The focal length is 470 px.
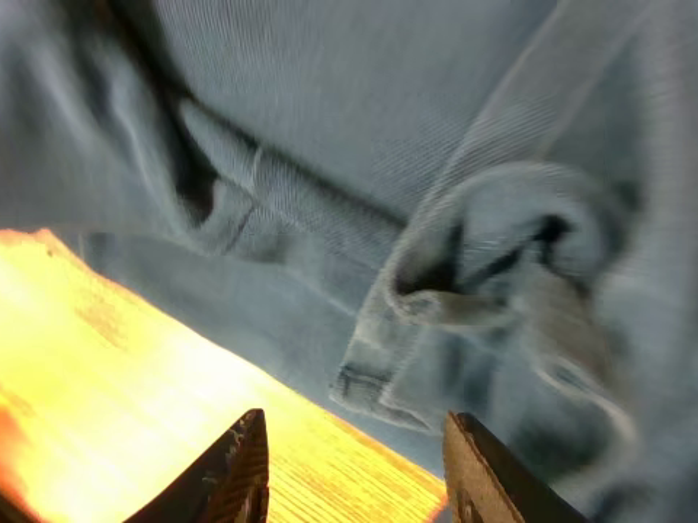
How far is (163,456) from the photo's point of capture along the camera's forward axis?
273 millimetres

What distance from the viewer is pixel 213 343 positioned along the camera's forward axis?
0.742 feet

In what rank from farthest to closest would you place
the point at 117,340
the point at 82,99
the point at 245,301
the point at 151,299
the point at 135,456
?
1. the point at 135,456
2. the point at 117,340
3. the point at 151,299
4. the point at 245,301
5. the point at 82,99

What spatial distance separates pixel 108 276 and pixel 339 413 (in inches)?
5.23

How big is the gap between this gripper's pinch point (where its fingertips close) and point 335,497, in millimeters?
151

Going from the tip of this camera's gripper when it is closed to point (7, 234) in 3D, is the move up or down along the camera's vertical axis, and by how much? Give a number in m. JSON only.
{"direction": "up", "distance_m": 0.050}

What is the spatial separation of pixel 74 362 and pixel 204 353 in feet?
0.342

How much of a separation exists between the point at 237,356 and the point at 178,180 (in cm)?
10.4

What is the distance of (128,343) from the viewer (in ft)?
0.832

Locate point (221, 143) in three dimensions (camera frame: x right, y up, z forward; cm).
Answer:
(-3.7, 3.4, 13.8)

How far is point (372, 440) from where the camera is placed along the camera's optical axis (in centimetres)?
20.3

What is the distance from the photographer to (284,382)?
8.22 inches

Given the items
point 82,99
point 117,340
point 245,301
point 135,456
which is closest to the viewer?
point 82,99

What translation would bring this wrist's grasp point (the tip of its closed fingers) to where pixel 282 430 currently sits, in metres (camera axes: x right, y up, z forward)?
(-0.035, -0.046, 0.130)

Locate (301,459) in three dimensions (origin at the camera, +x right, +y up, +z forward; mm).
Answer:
(-22, -95, 226)

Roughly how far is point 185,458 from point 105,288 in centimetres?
10.3

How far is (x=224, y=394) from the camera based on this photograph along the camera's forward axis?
234mm

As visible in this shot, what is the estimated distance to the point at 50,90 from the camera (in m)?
0.139

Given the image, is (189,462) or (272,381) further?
(189,462)

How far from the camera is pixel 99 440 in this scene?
0.975ft

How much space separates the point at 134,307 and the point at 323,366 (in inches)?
4.37

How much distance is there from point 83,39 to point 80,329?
0.615ft

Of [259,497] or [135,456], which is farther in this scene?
[135,456]

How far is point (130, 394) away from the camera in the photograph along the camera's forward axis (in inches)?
10.51

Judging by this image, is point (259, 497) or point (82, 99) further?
point (82, 99)

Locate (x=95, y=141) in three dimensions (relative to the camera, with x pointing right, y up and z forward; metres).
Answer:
(-0.078, 0.037, 0.147)
